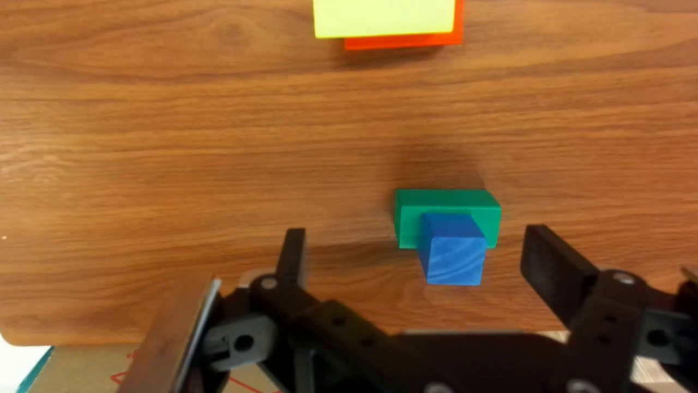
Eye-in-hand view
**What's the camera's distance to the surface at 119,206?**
27.0 cm

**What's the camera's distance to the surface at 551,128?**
24.7 cm

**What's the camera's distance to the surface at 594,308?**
9.4 cm

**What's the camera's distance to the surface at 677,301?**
11.0 cm

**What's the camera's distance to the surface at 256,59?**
23.4 cm

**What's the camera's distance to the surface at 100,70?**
23.8 cm

